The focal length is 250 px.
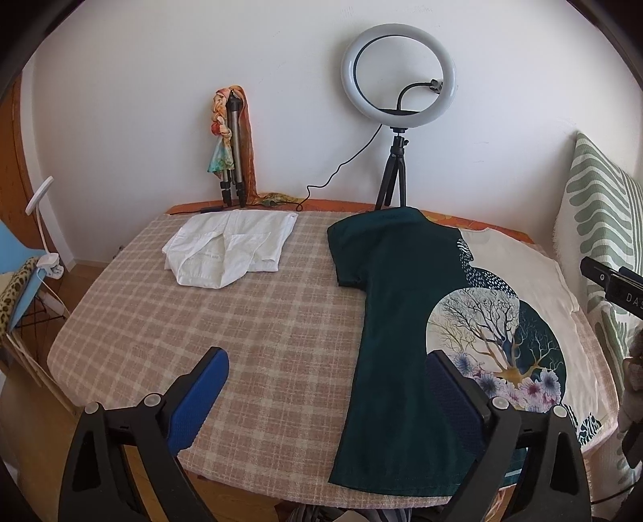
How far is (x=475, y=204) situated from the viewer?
587 mm

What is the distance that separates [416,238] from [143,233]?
0.73 m

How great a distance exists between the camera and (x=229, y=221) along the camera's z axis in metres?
0.49

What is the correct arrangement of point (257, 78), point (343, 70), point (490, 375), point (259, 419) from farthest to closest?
1. point (257, 78)
2. point (343, 70)
3. point (490, 375)
4. point (259, 419)

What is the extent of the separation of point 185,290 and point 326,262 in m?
0.26

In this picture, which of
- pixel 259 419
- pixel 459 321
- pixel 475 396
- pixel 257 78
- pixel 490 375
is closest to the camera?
pixel 475 396

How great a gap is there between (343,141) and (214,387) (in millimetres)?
597

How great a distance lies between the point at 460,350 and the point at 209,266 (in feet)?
1.39

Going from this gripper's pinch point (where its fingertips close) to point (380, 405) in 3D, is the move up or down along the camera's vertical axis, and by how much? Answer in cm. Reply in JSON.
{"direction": "down", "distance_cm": 10.9}

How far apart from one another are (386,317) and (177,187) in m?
0.74

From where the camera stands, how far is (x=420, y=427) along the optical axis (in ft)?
0.73

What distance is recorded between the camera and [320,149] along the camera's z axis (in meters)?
0.56

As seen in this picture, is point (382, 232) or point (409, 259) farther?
point (382, 232)

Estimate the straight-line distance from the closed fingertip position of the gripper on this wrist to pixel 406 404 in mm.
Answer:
185

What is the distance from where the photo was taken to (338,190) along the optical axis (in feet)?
2.07

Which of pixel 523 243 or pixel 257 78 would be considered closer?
pixel 257 78

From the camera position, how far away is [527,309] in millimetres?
347

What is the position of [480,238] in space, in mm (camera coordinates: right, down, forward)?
(392, -99, 524)

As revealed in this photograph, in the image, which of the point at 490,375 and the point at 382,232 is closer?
the point at 490,375

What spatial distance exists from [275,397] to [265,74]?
0.66 meters

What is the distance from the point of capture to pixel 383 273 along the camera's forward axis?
40.7 cm

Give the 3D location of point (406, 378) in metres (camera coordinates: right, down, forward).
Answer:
(0.100, 0.122, 0.270)

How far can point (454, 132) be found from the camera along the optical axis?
0.47m

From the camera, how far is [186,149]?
1.888 feet

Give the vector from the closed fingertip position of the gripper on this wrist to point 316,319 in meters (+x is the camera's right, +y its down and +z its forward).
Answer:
(-0.010, 0.024, 0.214)

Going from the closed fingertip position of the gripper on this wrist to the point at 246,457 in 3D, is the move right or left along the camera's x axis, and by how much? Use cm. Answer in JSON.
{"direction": "left", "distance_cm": 8.1}

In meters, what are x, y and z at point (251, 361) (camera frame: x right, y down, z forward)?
(-0.092, 0.106, 0.291)
